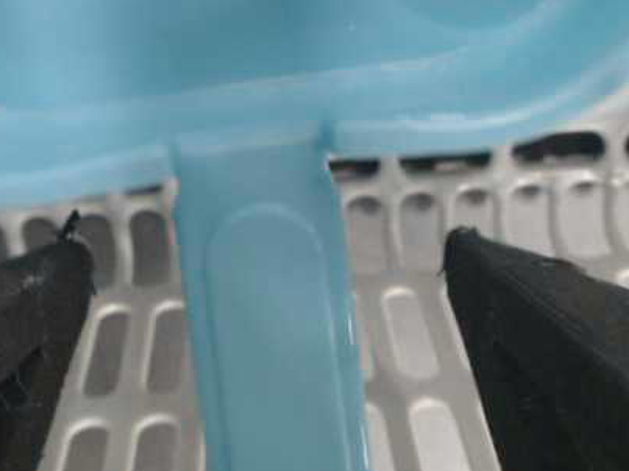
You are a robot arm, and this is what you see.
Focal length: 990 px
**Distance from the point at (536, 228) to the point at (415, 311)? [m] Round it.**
approximately 0.04 m

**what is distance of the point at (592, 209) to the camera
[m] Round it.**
approximately 0.25 m

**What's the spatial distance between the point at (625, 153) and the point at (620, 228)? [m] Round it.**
approximately 0.02 m

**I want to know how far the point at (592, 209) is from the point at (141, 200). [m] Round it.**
approximately 0.11 m

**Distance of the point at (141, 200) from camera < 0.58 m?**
yes

